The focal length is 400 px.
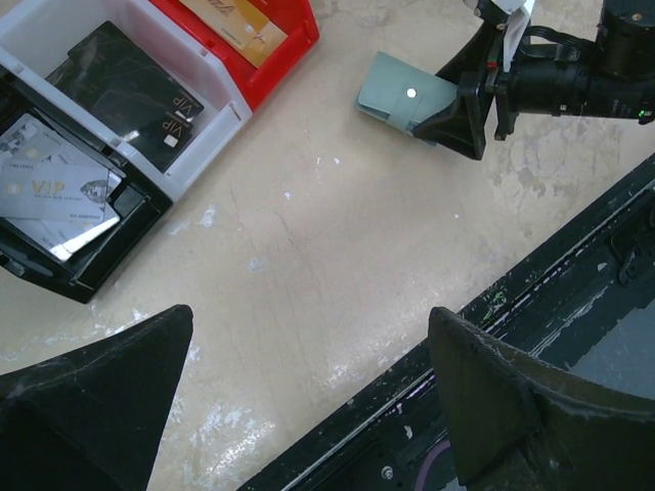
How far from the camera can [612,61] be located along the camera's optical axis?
276 millimetres

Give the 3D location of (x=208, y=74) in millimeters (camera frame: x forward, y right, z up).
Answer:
(369, -116, 163)

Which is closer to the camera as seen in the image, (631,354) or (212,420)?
(212,420)

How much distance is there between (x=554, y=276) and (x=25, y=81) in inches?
23.72

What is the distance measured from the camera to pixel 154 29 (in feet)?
1.172

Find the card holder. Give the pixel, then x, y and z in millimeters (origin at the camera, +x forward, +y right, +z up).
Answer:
[398,97], at (415, 69, 158)

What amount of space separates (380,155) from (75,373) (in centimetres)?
43.1

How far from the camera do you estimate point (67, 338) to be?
370 millimetres

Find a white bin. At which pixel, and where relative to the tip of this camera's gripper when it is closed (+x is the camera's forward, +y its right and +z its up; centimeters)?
[193,143], offset (22.5, -12.2, 12.4)

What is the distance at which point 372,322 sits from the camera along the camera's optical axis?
45.2cm

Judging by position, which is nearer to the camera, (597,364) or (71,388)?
(71,388)

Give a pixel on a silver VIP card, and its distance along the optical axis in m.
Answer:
(62, 189), 0.366 m

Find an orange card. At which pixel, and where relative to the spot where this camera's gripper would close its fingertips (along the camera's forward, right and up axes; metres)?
(239, 20), offset (0.289, -0.095, 0.278)

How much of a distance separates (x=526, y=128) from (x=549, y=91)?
233mm

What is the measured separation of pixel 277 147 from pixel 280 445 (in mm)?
319

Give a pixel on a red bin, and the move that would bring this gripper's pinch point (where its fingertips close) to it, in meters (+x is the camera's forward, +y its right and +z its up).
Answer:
[276, 55], offset (0.257, -0.049, 0.223)

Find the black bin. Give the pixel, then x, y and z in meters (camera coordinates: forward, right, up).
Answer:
(62, 266), at (0.362, -0.248, -0.016)

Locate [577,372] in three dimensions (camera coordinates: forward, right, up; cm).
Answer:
(51.3, 31.9, -16.1)

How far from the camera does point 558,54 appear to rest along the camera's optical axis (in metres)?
0.316

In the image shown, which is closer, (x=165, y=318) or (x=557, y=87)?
(x=165, y=318)

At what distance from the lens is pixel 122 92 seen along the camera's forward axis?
386mm

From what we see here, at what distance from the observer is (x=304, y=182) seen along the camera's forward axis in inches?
17.58

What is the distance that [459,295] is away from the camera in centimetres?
48.6
